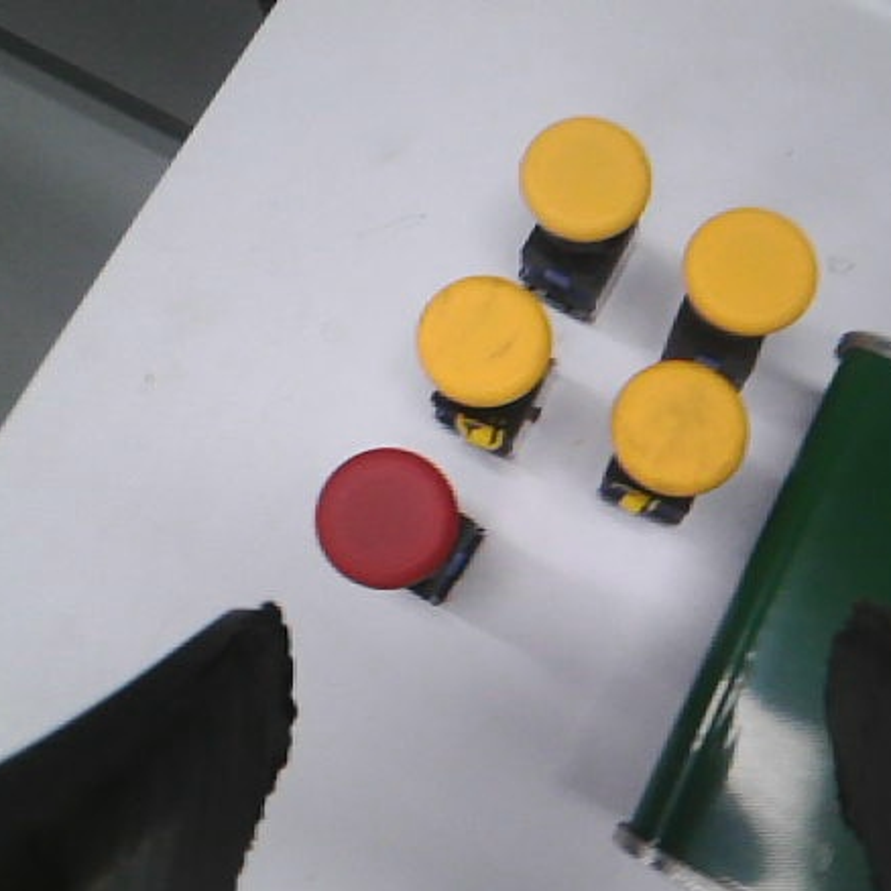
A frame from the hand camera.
1. Which direction, left or right, would a camera pan that heads toward the yellow button located at x=584, y=171? Answer in JSON.
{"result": "right"}
2. A scan reads the image's pixels row by row starting from the bottom. Which does it reach first, the red button located at x=385, y=513 or the yellow button located at x=584, y=171? Answer in JSON.
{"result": "the red button"}
3. Cutting a strip off one side of this photo to lose the red button located at x=385, y=513 but keep the yellow button located at x=584, y=171, which side should I cut, right or left? Answer in JSON.
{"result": "left"}
